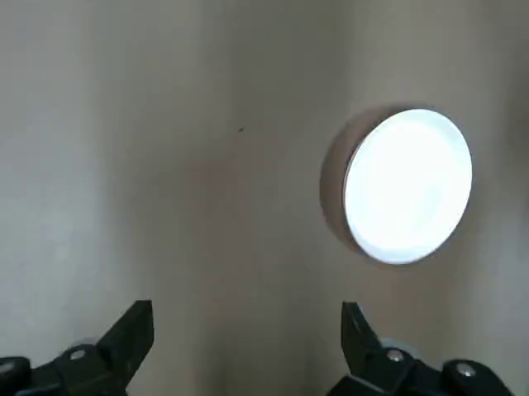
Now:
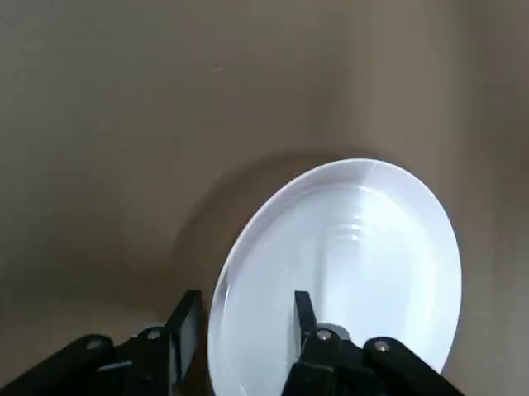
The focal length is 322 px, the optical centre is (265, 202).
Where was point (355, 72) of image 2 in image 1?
[419, 59]
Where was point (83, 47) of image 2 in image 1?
[296, 59]
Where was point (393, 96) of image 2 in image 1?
[441, 72]
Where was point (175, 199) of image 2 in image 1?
[329, 129]
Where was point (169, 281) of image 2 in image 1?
[324, 168]
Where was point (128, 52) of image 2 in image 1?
[313, 60]
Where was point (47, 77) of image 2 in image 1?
[283, 74]
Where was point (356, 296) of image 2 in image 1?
[411, 184]
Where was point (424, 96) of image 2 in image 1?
[460, 71]
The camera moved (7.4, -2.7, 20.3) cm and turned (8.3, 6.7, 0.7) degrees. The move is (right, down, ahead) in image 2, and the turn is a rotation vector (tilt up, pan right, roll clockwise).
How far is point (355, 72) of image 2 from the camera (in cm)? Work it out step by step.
Match in image 1: (419, 59)
Lens distortion: small
Without the rotation = (419, 59) rotated by (-8.3, -6.7, -0.7) degrees = (367, 115)
Parallax in y = 115 - 72 = 43 px
Pixels from centre = 115 - 202 = -87 px
Depth = (focal length × move down - pixels from centre × move ahead) / parallax = (322 × (-2.7) - (-87) × 20.3) / 43 = (-869.4 - (-1766.1)) / 43 = 896.7 / 43 = 20.9 cm
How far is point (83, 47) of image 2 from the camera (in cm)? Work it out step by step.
Match in image 1: (296, 59)
Lens distortion: small
Without the rotation = (296, 59) rotated by (-8.3, -6.7, -0.7) degrees = (256, 112)
Parallax in x = 256 - 83 = 173 px
Pixels from centre = 256 - 265 = -9 px
Depth = (focal length × move right - pixels from centre × move ahead) / parallax = (322 × 7.4 - (-9) × 20.3) / 173 = (2382.8 - (-182.7)) / 173 = 2565.5 / 173 = 14.8 cm
